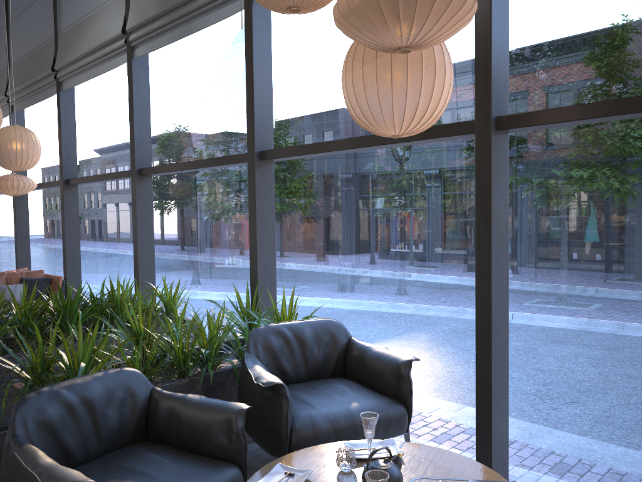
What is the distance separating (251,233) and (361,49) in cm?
256

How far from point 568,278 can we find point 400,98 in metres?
1.49

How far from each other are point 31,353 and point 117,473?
115 centimetres

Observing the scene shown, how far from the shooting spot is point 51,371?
3.33 m

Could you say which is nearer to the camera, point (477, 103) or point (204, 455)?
point (204, 455)

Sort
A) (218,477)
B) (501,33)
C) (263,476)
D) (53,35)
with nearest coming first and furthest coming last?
(263,476) → (218,477) → (501,33) → (53,35)

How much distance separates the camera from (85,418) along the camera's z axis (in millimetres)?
2636

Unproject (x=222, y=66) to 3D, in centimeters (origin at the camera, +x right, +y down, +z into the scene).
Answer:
(-89, -159, 507)

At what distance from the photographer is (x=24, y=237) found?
29.5ft

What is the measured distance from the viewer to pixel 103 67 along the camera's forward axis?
644 cm

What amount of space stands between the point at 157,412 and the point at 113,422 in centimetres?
21

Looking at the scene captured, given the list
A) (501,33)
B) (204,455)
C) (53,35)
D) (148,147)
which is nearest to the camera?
(204,455)

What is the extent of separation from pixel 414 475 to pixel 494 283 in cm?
120

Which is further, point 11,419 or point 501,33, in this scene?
point 501,33

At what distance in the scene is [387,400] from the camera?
10.6 feet

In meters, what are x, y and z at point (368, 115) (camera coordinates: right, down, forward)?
(0.19, -0.51, 2.26)

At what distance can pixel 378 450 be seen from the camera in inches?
84.8

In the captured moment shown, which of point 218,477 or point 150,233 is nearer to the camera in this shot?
point 218,477

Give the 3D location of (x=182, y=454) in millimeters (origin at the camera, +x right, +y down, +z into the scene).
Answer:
(-669, 1029, 2679)

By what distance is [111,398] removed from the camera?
2774mm

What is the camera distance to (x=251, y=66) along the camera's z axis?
14.6 feet

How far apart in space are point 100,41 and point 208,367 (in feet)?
15.0

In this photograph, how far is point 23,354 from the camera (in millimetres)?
4065
